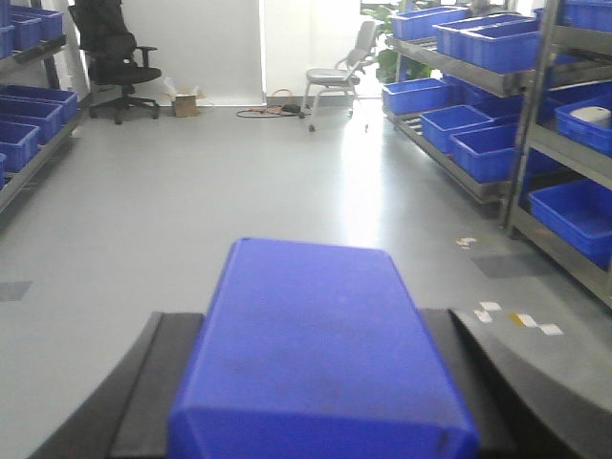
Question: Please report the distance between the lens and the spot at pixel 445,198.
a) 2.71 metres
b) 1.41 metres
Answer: a

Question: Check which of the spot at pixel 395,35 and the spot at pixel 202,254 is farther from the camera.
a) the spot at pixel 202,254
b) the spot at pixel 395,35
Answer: b

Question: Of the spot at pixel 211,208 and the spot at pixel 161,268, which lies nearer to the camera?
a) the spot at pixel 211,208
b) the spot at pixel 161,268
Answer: b

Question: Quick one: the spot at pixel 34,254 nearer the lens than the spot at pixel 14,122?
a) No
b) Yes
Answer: b

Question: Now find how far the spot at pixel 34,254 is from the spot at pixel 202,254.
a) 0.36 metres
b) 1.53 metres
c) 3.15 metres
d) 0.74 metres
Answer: d

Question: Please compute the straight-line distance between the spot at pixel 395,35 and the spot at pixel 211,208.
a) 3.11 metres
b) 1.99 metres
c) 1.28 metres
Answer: b

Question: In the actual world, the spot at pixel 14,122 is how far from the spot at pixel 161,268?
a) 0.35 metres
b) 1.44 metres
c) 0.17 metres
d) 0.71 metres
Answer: b

